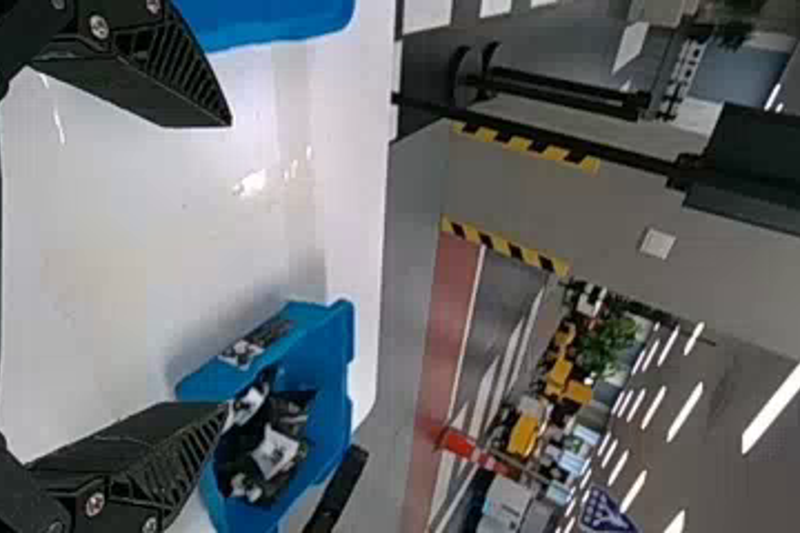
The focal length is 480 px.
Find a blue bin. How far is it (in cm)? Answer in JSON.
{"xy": [312, 354], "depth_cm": 66.2}
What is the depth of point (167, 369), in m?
0.475
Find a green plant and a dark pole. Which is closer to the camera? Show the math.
Green plant: pixel (610, 338), depth: about 975.3 cm
Dark pole: pixel (641, 161), depth: about 147.8 cm
Comparison: 147.8 < 975.3
Closer: dark pole
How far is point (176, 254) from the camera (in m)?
0.436
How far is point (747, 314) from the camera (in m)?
2.225
